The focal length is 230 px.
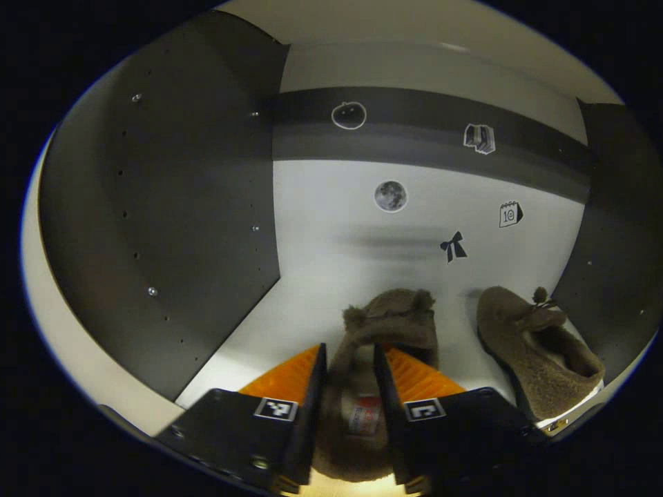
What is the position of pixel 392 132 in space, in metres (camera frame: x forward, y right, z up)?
(0.228, 0.070, 0.161)

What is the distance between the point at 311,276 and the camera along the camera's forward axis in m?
0.339

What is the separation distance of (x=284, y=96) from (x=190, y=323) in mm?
323

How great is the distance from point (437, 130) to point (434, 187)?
8.5 cm

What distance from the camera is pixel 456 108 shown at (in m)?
0.189

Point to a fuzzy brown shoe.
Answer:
[387, 331]

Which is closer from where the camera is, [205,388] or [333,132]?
[205,388]

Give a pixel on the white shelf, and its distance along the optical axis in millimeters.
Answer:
[304, 304], 292 millimeters

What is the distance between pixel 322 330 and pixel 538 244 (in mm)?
340

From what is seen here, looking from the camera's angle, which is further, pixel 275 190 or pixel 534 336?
pixel 275 190

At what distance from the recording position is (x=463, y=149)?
0.693 feet

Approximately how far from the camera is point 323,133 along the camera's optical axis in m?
0.248

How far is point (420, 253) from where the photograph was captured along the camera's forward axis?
0.281 metres

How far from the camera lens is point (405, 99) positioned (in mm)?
203

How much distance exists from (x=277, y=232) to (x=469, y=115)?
1.073 ft

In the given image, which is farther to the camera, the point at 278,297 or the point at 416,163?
the point at 278,297

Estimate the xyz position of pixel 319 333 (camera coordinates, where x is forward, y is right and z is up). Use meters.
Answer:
(0.241, -0.016, -0.113)

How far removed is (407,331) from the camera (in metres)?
0.136

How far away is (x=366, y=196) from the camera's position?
270 mm

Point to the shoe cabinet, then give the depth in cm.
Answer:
(194, 207), 15.3 cm

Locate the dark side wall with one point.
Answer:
(615,276)
